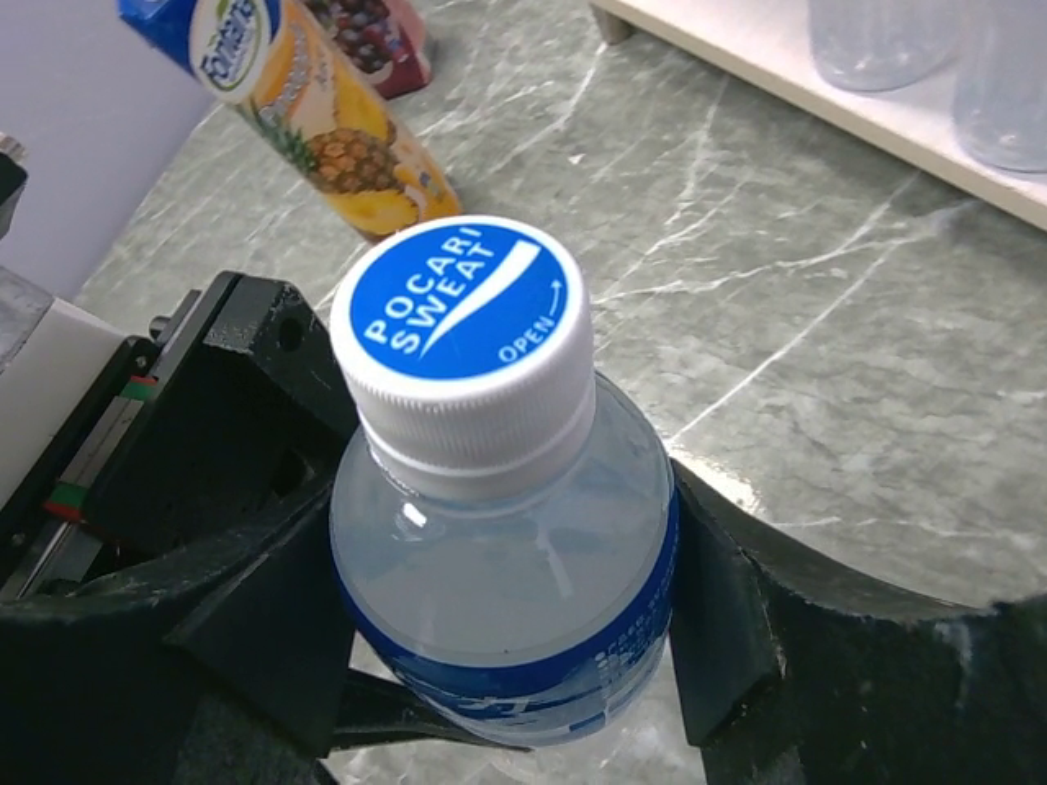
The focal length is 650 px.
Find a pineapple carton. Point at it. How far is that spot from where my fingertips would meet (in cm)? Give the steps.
Where the fingertips would meet: pixel (512, 469), depth ≈ 14.9 cm
Pineapple carton: pixel (264, 56), depth ≈ 34.4 cm
Forward = object depth − fingertip depth = 34.4 − 14.9 = 19.5 cm
Right of the fingertips ≈ -14.1 cm
Down from the fingertips ≈ -19.8 cm
Straight-line distance = √(forward² + right² + down²) = √(19.5² + (-14.1)² + (-19.8)²) = 31.2 cm
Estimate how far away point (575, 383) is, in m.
0.079
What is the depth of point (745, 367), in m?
0.352
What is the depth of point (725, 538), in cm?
9.3
